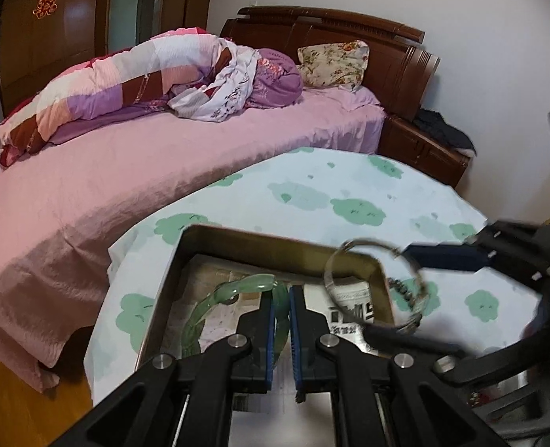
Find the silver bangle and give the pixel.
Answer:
(416, 270)

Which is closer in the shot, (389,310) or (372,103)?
(389,310)

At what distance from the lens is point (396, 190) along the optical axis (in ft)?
1.020

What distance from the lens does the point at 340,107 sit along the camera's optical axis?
1.090m

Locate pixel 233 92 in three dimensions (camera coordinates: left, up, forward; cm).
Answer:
(15.2, 47.5, 78.2)

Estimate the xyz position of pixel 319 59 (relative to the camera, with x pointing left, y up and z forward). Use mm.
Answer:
(-259, 979, 1195)

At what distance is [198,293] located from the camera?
16.6 centimetres

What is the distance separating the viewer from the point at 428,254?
129 millimetres

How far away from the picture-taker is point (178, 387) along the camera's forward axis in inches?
2.35

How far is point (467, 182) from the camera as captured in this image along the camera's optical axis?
3.999ft

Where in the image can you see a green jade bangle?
[211, 302]

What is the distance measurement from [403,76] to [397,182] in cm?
121.2

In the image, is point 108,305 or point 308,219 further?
point 308,219

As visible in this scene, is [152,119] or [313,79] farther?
[313,79]

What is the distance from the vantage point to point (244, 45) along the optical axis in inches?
68.35

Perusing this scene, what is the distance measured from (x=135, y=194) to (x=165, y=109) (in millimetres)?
510

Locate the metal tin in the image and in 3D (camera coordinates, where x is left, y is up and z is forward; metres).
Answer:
[277,240], at (-0.002, -0.012, 0.167)

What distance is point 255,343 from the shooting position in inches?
3.01

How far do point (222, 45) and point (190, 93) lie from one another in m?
0.301

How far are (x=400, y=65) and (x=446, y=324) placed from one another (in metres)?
1.450
